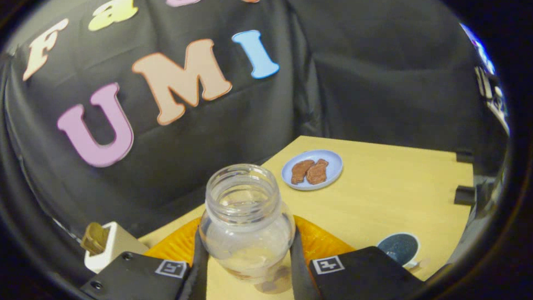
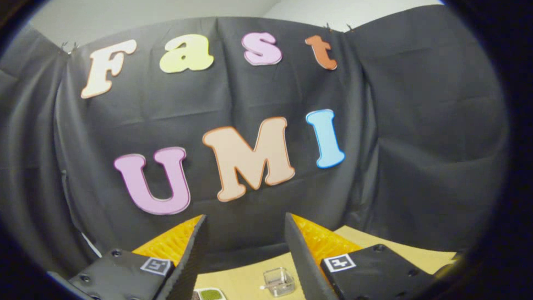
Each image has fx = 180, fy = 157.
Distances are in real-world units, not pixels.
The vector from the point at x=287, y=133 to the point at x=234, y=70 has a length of 374 mm.
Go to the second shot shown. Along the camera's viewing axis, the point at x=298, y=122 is 766 mm out.
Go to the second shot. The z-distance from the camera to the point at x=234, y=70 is 670 mm.
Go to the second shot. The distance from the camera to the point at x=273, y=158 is 701 mm.
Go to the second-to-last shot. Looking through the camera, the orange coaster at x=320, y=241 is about 98 mm away.
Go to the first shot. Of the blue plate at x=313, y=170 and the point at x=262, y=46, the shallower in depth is the blue plate at x=313, y=170.
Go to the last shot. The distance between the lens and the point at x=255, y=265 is 543 mm.
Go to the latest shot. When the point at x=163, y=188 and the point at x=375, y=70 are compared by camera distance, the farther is the point at x=375, y=70.
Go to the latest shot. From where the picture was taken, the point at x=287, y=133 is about 738 mm away.
